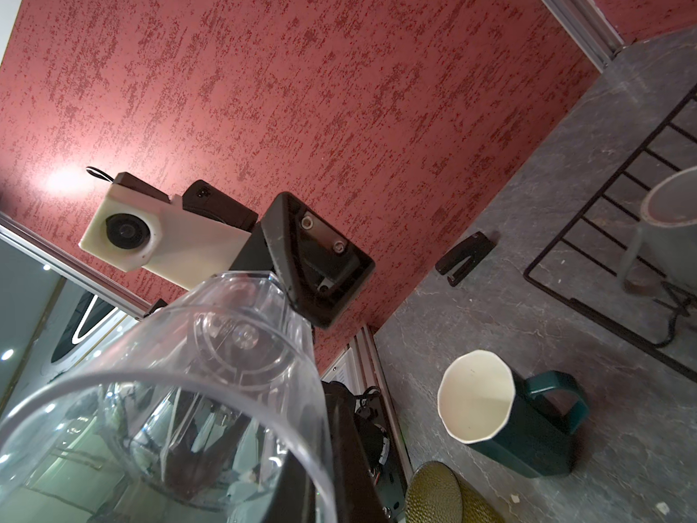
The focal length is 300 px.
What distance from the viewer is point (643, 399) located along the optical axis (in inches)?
12.06

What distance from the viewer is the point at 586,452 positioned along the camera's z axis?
31.6cm

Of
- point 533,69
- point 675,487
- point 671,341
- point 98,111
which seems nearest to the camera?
point 675,487

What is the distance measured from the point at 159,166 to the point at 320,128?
0.356 metres

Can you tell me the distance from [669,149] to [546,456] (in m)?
0.391

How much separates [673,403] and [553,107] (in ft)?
1.927

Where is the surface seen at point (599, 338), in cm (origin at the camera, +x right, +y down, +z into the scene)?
(27.1, 7.8, 36.1)

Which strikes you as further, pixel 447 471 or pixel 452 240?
pixel 452 240

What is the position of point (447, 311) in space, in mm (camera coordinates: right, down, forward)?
(178, 85, 580)

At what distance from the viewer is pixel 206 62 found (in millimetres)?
555

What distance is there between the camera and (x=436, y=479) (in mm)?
327

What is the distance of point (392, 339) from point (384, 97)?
0.474 m

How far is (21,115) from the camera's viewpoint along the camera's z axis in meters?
0.540

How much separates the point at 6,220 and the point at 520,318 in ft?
3.394

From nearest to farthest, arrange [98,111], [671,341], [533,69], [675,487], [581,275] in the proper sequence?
[675,487] < [671,341] < [581,275] < [98,111] < [533,69]

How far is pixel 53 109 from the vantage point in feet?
1.787

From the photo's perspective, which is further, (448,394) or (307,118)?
(307,118)

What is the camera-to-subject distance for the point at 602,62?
640mm

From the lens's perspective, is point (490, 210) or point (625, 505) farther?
point (490, 210)

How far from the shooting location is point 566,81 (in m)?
0.661

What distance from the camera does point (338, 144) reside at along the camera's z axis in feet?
2.101

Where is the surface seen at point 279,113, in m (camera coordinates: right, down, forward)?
(-0.147, -0.286, 0.604)

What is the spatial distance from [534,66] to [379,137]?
0.333 metres
